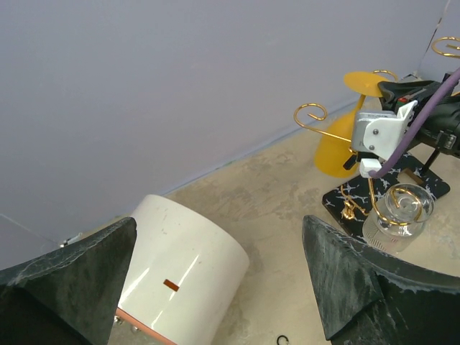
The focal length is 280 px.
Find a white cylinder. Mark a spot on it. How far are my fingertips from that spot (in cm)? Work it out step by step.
Where the fingertips would meet: pixel (218, 222), depth ≈ 14.8 cm
White cylinder: pixel (189, 266), depth ≈ 39.8 cm
Forward = object depth − fingertip depth = 39.8 − 14.8 = 25.0 cm
Right of the fingertips ≈ -5.5 cm
Down from the fingertips ≈ 10.5 cm
Distance = √(forward² + right² + down²) = √(25.0² + (-5.5)² + 10.5²) = 27.7 cm
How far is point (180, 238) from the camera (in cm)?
41.2
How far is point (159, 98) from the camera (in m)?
0.569
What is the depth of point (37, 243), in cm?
65.7
